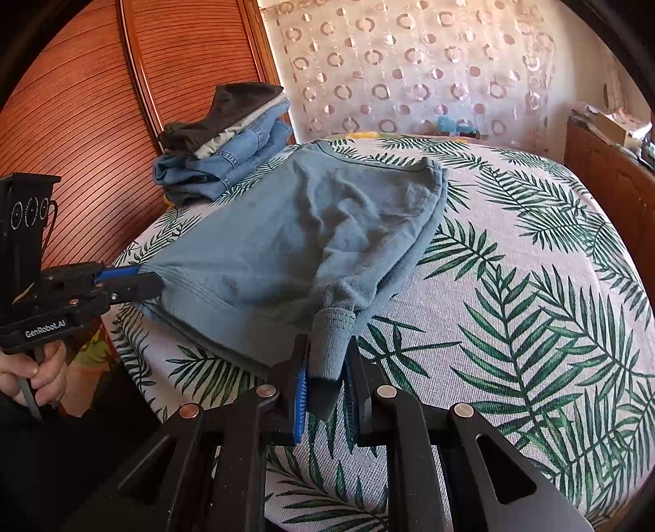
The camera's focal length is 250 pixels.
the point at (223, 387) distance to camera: 5.2 in.
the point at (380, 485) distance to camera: 3.1 in.
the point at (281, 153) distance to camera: 17.8 in.
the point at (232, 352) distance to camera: 5.5 in.
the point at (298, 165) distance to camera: 11.2 in.
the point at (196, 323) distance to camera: 5.7 in.
